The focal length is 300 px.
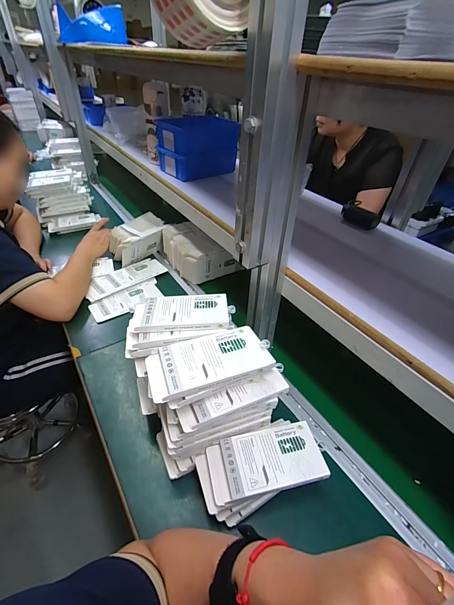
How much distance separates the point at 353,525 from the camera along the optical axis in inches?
16.92

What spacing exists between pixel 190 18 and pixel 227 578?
19.78 inches

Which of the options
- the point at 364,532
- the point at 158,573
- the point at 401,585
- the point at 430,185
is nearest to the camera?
the point at 401,585

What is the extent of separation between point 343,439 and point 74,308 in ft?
2.029

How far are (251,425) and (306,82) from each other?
0.436 meters

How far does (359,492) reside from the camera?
0.451 metres

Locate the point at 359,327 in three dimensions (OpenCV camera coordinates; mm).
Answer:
(177, 33, 405)

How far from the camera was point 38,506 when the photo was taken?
3.246 feet

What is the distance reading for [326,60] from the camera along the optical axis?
27.7 cm

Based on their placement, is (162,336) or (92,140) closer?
(162,336)

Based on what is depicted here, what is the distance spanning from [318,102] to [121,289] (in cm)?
60.0

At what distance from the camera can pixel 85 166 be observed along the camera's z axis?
1309 mm

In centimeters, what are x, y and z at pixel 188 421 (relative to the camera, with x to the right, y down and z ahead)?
(-5.0, 15.2, 38.7)

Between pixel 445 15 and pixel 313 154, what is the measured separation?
1048 millimetres

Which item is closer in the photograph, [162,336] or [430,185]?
[162,336]

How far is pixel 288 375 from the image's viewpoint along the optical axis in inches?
23.96

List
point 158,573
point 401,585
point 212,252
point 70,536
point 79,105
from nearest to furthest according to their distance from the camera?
point 401,585, point 158,573, point 212,252, point 70,536, point 79,105

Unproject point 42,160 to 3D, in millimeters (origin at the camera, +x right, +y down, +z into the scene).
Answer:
(-951, -729, 1529)

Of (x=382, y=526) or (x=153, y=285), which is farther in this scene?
(x=153, y=285)

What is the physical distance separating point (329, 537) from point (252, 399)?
0.699 feet

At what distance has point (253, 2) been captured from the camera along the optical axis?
28.1cm

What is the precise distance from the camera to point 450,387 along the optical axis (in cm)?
33.0

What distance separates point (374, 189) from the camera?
1.011 metres
